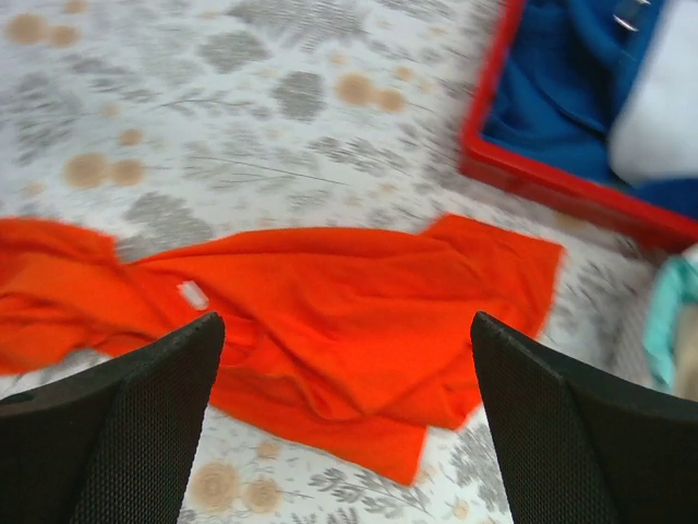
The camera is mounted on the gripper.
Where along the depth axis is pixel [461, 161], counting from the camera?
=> 42.1 cm
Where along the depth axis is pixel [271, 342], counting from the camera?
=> 36.8 cm
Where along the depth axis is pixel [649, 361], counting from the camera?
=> 32.1 cm
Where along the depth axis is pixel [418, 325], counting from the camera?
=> 37.8 cm
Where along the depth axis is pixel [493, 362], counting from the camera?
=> 12.5 cm
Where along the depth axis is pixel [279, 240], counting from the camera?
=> 39.8 cm
